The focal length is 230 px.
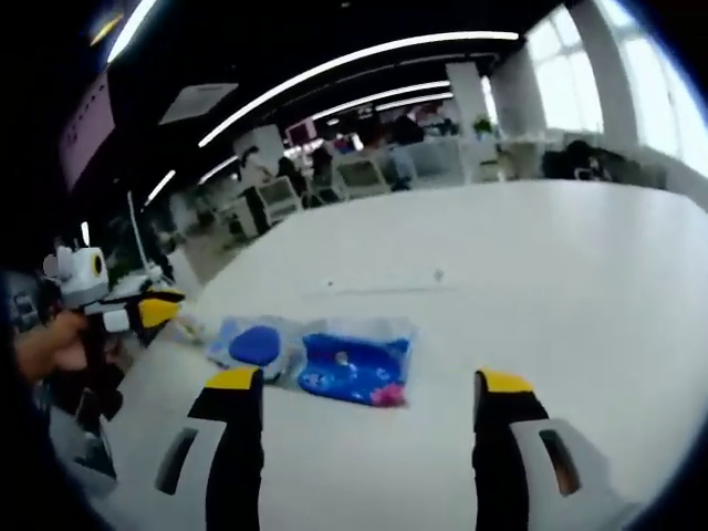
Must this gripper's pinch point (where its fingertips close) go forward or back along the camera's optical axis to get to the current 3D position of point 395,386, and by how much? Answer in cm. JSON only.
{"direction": "forward", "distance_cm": 9.0}

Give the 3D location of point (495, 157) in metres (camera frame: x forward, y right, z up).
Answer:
(3.851, 2.643, 2.283)

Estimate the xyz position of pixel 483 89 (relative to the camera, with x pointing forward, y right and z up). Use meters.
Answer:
(3.564, 2.657, 4.044)

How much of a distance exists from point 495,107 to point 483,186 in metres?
5.36

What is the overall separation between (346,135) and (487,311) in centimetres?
335.1

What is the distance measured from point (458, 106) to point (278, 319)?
18.430ft

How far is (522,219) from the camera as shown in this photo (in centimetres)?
45.6

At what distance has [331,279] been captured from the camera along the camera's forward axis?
46.2 cm

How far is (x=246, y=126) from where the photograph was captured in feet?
13.69

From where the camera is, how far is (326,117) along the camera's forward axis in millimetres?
4689

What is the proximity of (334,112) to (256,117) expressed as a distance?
73.57 inches

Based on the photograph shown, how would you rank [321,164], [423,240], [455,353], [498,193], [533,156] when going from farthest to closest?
[321,164], [533,156], [498,193], [423,240], [455,353]

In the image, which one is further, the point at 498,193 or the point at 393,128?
the point at 393,128

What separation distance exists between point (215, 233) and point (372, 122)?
4.12 metres

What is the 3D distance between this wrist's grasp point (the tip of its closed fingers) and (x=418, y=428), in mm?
117

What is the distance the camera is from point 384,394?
0.708ft

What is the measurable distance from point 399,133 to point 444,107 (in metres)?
3.98

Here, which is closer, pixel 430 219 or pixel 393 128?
pixel 430 219

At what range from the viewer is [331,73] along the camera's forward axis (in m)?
3.56

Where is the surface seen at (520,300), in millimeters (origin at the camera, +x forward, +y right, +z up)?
(273, 216, -42)

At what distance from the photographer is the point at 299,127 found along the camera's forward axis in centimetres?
287.6

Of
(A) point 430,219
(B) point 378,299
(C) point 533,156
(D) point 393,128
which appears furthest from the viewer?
(C) point 533,156

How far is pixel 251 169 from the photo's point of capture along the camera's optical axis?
9.404ft

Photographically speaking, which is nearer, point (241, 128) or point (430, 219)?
point (430, 219)

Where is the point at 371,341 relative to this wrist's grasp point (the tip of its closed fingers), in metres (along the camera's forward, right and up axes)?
(0.126, -0.004, -0.024)

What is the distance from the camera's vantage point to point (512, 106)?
331.8 cm

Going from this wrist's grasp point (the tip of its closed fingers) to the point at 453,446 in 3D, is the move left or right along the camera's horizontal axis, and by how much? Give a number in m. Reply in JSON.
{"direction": "right", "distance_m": 0.067}
